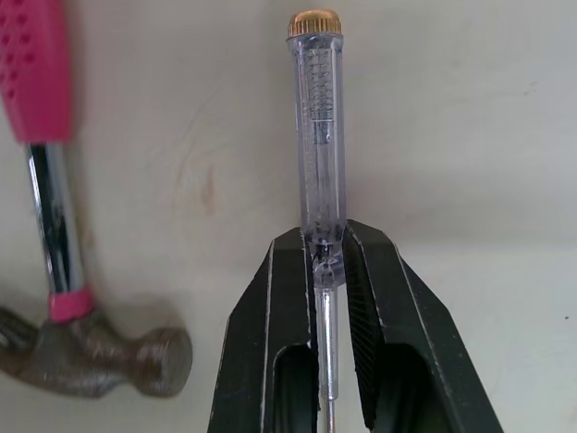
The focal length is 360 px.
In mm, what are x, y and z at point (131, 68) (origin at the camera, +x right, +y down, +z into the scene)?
(-45, -43, 104)

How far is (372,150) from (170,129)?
5.8cm

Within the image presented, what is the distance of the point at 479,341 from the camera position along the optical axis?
0.10 meters

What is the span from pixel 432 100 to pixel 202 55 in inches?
2.50

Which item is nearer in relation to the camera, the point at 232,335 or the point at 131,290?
the point at 232,335

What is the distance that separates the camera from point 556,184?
94 millimetres

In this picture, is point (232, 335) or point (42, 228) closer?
point (232, 335)

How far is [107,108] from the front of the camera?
0.351 ft

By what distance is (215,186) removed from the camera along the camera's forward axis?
0.350 feet

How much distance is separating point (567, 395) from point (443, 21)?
111 mm

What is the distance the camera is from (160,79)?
10.3 centimetres

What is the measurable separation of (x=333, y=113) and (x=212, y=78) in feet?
0.12

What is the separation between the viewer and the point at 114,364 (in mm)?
107

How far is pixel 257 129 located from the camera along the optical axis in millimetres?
101

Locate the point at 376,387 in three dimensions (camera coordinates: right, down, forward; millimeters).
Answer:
(15, 29, 62)

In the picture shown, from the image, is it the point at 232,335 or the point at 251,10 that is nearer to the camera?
the point at 232,335

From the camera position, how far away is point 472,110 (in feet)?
0.30

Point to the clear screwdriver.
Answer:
(315, 114)
